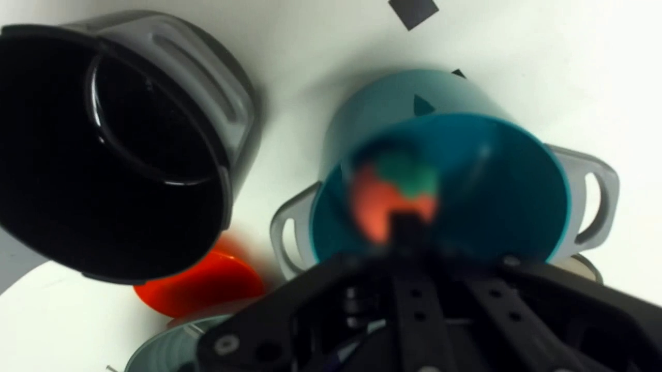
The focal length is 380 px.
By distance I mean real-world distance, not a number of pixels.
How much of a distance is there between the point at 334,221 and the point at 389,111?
73mm

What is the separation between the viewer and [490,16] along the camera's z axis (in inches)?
7.70

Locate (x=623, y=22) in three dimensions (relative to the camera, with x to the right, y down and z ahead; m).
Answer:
(0.150, -0.085, 0.196)

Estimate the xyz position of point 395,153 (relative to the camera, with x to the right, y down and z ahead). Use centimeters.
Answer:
(3.5, -1.9, 20.9)

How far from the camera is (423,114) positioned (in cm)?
14.9

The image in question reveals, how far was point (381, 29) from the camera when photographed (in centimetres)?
19.9

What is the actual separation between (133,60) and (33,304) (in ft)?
0.997

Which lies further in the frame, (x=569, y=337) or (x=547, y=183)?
(x=547, y=183)

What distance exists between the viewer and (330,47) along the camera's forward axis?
20.5 centimetres

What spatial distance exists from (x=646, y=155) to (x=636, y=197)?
3.3 cm

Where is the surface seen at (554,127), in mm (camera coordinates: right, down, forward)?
(134, -36, 229)

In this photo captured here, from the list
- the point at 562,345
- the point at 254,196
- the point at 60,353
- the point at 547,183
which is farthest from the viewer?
the point at 60,353

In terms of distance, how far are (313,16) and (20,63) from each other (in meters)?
0.129

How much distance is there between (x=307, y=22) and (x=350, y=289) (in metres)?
0.145

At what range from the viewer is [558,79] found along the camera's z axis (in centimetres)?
21.3

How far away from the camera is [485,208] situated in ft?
0.733

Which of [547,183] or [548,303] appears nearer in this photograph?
[548,303]

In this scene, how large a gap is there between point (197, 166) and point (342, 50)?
0.371ft

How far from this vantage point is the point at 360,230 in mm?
221

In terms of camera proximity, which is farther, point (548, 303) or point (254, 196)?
point (254, 196)

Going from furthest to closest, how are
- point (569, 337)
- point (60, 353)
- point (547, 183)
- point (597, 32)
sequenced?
point (60, 353) → point (597, 32) → point (547, 183) → point (569, 337)

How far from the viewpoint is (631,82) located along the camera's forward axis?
0.213m

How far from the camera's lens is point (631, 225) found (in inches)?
10.50
